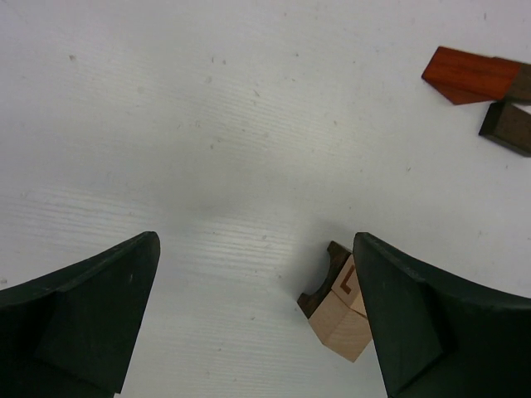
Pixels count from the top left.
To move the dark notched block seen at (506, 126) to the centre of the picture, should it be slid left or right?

left

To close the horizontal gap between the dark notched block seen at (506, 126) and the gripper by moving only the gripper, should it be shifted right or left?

right

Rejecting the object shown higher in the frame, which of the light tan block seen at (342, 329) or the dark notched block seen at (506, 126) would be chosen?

the light tan block

